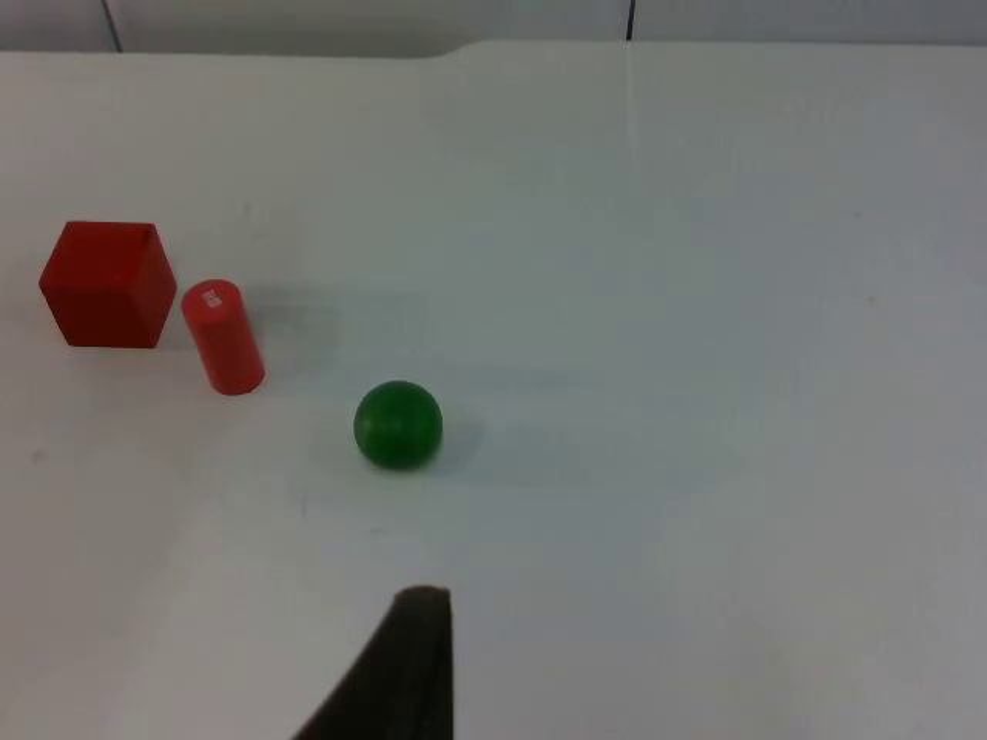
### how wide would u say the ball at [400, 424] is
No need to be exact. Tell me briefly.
Best guess: 42 millimetres.

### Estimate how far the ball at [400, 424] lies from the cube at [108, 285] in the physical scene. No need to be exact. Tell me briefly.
The distance is about 171 millimetres.

